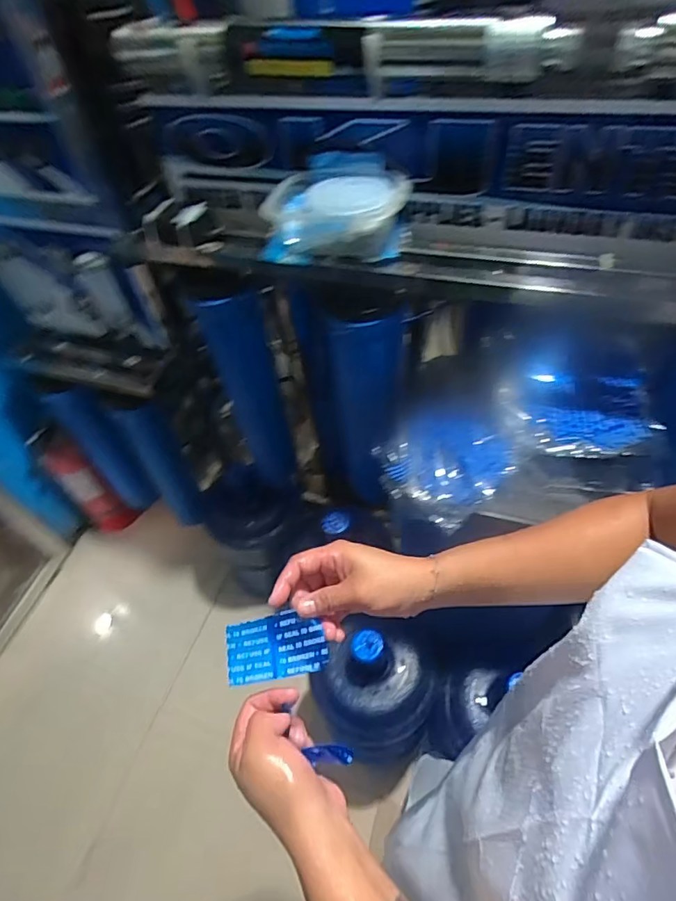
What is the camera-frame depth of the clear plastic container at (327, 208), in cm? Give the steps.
Edges: (261, 207), (405, 207)
True span across the view ~ 18.9 cm
Span in pixels = 405 - 261 = 144 px
Focal length ~ 490 px
Distance = focal length * true span / span in pixels = 490 * 18.9 / 144 = 64.3 cm
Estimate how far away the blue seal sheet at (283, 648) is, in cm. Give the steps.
Edges: (226, 656), (325, 637)
True span across the view ~ 8.4 cm
Span in pixels = sqrt((325 - 226)**2 + (656 - 637)**2) = 101 px
Distance = focal length * true span / span in pixels = 490 * 8.4 / 101 = 40.8 cm
